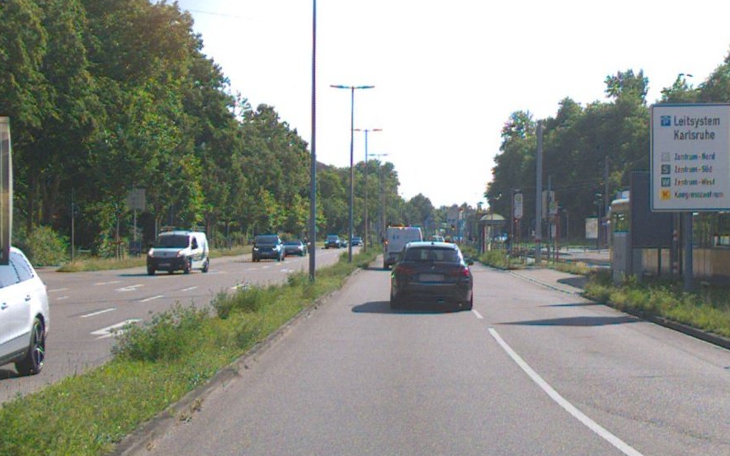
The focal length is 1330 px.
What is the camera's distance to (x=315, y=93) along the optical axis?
3936cm

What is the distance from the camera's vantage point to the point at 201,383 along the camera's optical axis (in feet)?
43.1

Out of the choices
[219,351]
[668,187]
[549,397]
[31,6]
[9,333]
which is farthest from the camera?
[31,6]

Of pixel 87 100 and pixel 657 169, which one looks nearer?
pixel 657 169

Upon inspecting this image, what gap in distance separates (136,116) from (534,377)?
62.4 meters

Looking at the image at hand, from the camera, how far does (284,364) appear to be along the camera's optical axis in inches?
648

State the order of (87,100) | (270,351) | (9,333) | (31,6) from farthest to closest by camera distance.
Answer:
(87,100) > (31,6) > (270,351) > (9,333)

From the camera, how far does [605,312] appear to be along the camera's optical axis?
28.6m

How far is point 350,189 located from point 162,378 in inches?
2147

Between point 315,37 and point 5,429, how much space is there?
30719mm

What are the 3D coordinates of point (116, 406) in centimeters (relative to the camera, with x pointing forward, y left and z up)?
(1091, 202, -139)

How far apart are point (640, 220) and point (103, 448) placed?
2862 cm

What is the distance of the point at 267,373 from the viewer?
1531 centimetres

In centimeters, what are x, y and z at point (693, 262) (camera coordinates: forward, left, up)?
(3910, -971, -98)

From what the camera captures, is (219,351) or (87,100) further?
(87,100)

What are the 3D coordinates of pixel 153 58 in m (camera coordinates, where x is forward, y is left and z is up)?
(70.89, 11.13, 8.55)

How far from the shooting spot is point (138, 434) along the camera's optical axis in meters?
9.77

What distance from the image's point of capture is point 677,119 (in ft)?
101

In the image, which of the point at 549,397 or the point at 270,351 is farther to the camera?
the point at 270,351

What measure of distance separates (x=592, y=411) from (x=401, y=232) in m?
51.6

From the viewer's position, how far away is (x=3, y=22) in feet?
165

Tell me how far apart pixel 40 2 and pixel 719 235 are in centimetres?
3516

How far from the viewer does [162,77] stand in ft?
243
